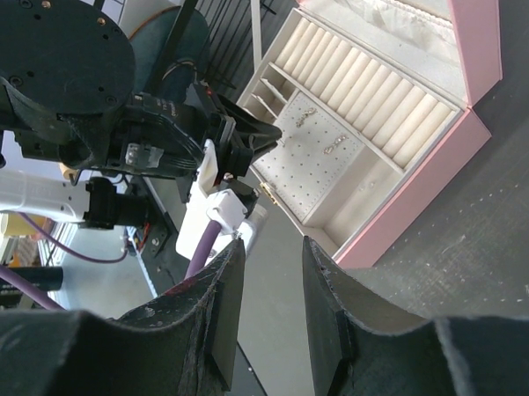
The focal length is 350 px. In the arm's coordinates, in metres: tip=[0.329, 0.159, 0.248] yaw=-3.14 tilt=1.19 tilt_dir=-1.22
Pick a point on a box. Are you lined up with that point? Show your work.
Box: at (372, 74)
Where the gripper would land if lowered vertically: (433, 258)
Error right in the picture ≈ -0.021 m
Error up in the picture ≈ 0.167 m
Picture right, in the arm's axes = (cos(yaw), sin(yaw)) = (cos(-3.14), sin(-3.14)) = (-1.000, -0.002)
Picture up, in the arm's axes = (-sin(yaw), cos(yaw)) = (0.002, -1.000)
Move = error right × picture right + error up × picture up = -0.021 × (-1.000, -0.002) + 0.167 × (0.002, -1.000) = (0.021, -0.167) m
Goal = tip + move = (0.329, 0.159) + (0.021, -0.167) = (0.350, -0.008) m
Length of the move = √(0.021² + (-0.167)²) = 0.168 m
Lined up (within 0.02 m)? 0.168 ≥ 0.02, so no
